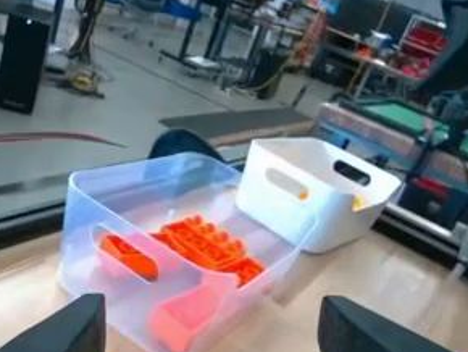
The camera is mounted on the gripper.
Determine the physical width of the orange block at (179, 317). approx. 2.9 cm
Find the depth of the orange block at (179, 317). approx. 33.1 cm
